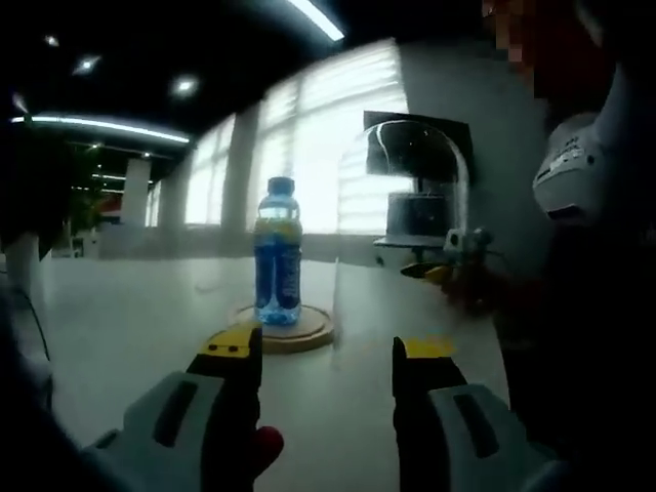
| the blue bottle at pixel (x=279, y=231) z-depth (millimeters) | 281 |
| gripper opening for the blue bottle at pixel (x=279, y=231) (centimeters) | 6.5 |
